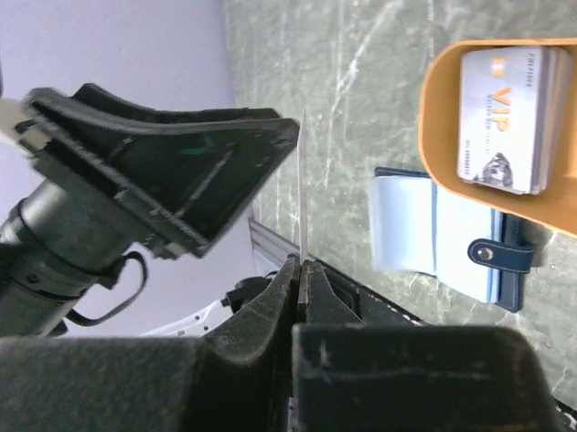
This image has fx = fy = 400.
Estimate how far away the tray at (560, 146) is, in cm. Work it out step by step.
True size: about 10.8 cm
Edges: (560, 39), (560, 230)
Size in pixels = 230 - 39 = 191 px
Depth = focal length * true size / size in pixels = 400 * 10.8 / 191 = 22.6 cm
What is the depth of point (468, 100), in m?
0.266
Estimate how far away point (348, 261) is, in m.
0.530
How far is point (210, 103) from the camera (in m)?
0.751
